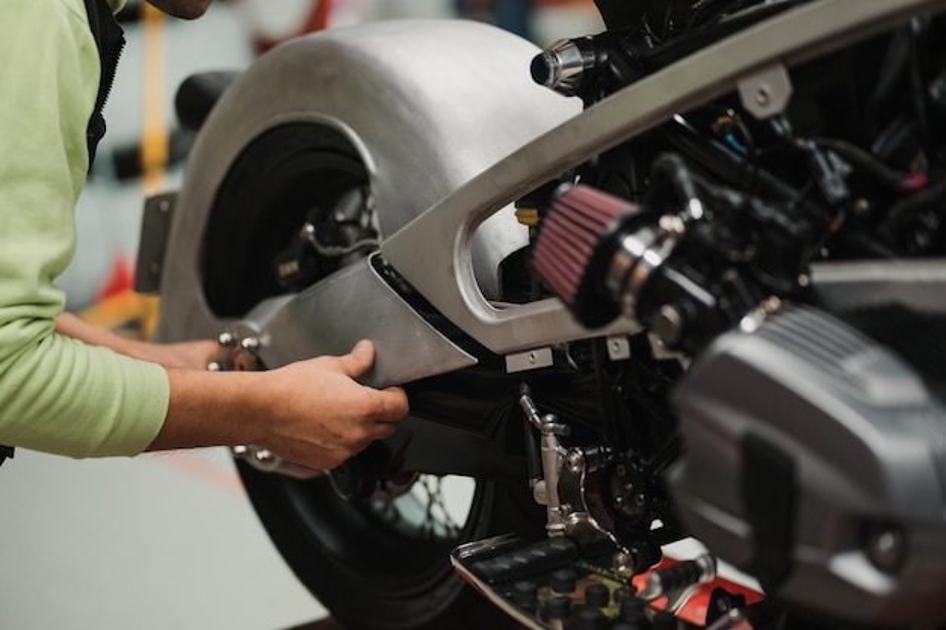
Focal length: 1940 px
### Tell me the distance from the viewpoint to the brushed metal fender @ (390, 123). Round it. Say it as you would aloud.
One hundred seventy-six centimetres

### If you measured from the camera, how much farther would pixel (437, 286) be than the metal bracket @ (766, 91)? Round it. Say it as you would aloud.
Thirty-one centimetres

### Depth of pixel (754, 509) from the viewer? Round it. Say it as you would aloud.
One hundred twenty-five centimetres

### the rider footrest @ (528, 561) further than 67 centimetres from cam
Yes

### Depth of pixel (905, 512) from the viewer? Round it. Say it as you would aloud.
One hundred twenty centimetres

### How far from the camera would you say the red cone air filter @ (581, 251) is? Round it. Say it as you would aloud.
One hundred thirty-four centimetres

